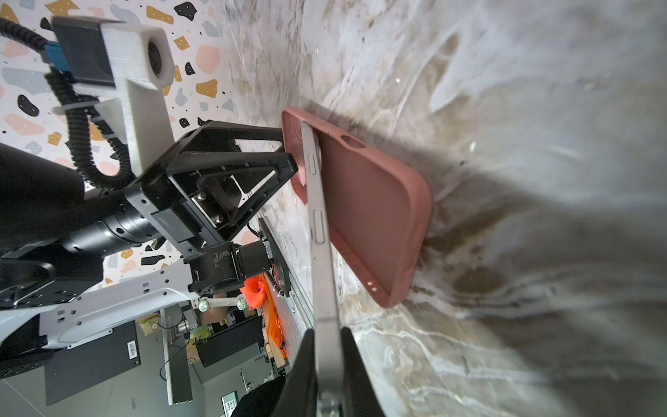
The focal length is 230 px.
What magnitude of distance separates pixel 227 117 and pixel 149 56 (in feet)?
1.804

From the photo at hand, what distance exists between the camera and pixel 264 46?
9.36 inches

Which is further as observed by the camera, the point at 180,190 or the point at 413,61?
the point at 180,190

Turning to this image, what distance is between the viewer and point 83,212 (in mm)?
179

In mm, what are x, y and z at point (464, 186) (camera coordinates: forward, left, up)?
(78, -45, 6)

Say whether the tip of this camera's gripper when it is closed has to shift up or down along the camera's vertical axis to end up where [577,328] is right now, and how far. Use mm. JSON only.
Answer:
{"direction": "up", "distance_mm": 21}

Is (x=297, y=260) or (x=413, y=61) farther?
(x=297, y=260)

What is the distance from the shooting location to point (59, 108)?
0.484 ft

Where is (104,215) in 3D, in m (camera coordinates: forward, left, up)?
(0.182, 0.176, -0.007)

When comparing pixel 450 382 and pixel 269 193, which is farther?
pixel 269 193

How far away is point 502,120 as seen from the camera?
6.4cm

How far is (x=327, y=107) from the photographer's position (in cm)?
15.0

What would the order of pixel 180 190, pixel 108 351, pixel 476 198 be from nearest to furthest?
pixel 476 198 < pixel 180 190 < pixel 108 351

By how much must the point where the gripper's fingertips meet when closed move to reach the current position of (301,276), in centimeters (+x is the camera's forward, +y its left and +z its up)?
(23.6, 3.8, -4.2)

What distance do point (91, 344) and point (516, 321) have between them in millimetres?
1146

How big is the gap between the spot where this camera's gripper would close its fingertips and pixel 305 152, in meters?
0.088

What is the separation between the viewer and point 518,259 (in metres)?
0.068

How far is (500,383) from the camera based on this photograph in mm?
83

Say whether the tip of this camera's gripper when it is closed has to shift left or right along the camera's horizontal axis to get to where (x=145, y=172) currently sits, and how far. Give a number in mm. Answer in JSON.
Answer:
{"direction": "left", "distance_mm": 124}

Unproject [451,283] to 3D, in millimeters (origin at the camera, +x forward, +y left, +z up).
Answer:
(93, -48, -28)

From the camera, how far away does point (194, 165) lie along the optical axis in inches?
6.00

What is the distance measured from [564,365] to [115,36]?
233 millimetres

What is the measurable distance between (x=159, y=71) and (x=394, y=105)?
152 mm

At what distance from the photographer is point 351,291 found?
0.183 meters

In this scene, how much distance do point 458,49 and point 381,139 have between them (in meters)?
0.045

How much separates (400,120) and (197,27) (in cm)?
66.9

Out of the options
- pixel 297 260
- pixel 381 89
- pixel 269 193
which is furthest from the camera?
pixel 297 260
